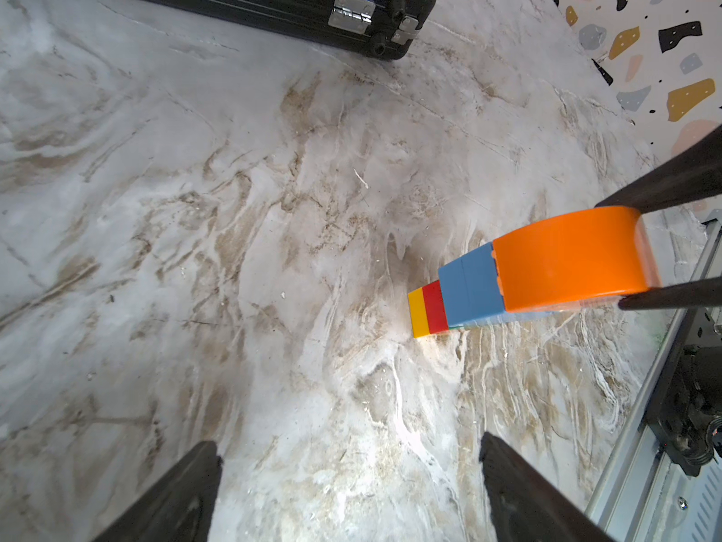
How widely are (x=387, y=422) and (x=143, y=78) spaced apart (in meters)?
0.27

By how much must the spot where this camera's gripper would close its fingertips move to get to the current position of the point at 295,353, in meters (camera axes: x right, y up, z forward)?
(-0.038, 0.005, 0.093)

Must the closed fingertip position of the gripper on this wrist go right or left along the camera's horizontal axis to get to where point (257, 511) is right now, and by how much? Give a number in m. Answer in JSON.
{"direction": "left", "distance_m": 0.052}

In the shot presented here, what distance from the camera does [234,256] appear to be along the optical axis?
0.618 feet

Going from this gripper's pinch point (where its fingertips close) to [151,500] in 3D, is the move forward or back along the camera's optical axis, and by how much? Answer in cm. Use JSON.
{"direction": "back", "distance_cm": 2.6}

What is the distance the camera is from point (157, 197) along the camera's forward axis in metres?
0.18

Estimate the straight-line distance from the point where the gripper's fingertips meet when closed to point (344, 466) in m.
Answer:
0.10

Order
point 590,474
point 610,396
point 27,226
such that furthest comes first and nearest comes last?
point 610,396 > point 590,474 > point 27,226

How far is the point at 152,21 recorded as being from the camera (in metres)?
0.21

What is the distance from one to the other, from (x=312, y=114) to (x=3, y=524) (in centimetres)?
27.4

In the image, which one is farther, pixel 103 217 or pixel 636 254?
pixel 103 217

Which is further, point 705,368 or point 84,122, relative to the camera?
point 705,368

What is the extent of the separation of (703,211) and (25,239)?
2.650ft

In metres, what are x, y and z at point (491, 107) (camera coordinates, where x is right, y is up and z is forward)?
(0.143, 0.168, 0.346)

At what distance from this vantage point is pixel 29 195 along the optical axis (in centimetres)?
15.5

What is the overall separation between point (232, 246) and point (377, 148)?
14.5 centimetres

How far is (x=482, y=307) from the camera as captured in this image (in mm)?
147

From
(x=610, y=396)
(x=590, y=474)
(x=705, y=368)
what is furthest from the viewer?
(x=705, y=368)

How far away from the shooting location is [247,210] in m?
0.20

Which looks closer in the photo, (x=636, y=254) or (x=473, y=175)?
(x=636, y=254)

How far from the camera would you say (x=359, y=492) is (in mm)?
179

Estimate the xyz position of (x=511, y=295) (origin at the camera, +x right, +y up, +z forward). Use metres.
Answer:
(0.064, -0.010, 0.132)

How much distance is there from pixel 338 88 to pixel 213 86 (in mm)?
100

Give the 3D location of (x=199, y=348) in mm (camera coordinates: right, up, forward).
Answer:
(-91, -41, 166)

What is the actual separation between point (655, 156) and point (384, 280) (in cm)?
52.6

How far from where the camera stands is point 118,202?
0.17 metres

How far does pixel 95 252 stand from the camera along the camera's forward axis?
0.523 ft
